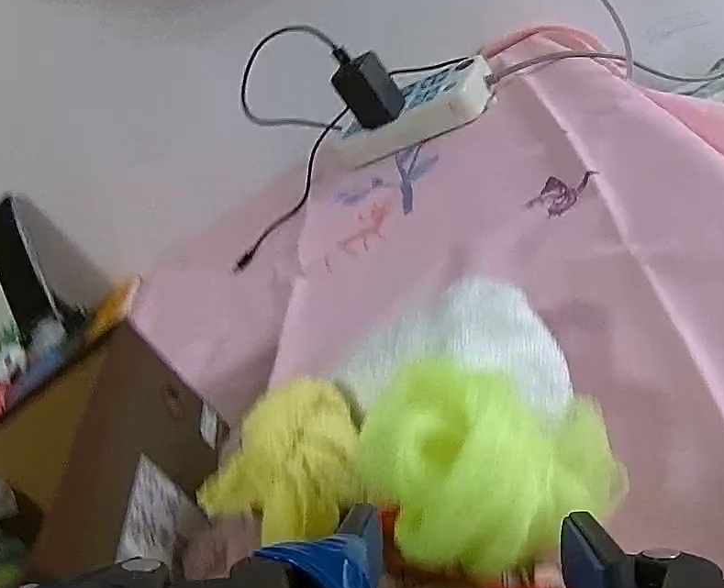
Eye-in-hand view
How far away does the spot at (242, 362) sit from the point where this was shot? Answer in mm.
519
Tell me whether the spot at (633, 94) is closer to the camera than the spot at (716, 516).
no
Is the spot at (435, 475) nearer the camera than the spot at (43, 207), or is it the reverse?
spot at (435, 475)
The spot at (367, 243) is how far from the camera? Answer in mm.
540
